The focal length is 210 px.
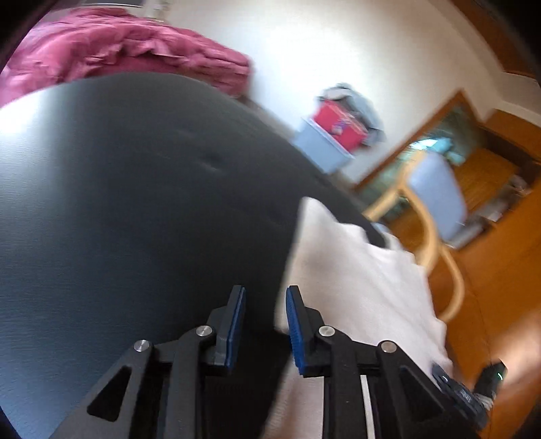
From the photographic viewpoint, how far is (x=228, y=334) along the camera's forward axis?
0.265 ft

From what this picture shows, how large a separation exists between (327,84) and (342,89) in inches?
9.62

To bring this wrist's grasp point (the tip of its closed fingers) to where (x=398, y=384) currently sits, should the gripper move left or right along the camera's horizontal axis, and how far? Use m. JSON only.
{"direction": "right", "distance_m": 0.048}

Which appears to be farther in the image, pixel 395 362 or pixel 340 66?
pixel 340 66

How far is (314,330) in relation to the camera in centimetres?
8.9

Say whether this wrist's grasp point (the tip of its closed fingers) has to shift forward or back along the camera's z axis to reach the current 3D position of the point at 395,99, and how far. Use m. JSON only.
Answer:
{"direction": "forward", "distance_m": 1.384}

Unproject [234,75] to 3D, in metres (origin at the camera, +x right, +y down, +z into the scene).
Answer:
(-0.256, -1.273, 1.256)

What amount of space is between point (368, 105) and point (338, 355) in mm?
2226

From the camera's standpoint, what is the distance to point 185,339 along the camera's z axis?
0.249ft

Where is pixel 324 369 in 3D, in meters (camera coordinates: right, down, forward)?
(0.024, 0.054, 0.071)

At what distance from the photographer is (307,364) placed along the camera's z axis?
0.071 meters

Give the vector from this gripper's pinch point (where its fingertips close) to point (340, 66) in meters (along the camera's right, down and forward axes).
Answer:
(0.759, -1.800, 1.371)

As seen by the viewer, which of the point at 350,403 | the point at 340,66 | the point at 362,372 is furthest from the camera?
the point at 340,66

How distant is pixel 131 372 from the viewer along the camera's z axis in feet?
0.178

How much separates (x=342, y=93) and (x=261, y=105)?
918mm

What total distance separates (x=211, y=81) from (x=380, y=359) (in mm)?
1610

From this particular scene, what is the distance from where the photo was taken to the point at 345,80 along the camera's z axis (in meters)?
1.565

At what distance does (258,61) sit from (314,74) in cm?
62.9

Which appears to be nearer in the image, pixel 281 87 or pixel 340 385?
pixel 340 385

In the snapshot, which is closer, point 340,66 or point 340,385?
point 340,385

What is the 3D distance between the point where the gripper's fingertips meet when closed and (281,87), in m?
2.358

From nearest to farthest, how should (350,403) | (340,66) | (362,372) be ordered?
(350,403) < (362,372) < (340,66)

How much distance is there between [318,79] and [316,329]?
2.339 m

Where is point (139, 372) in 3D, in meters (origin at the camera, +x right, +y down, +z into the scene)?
(-0.048, 0.051, 0.055)

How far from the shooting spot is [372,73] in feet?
4.699

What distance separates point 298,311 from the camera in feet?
0.339

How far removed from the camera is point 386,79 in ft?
4.666
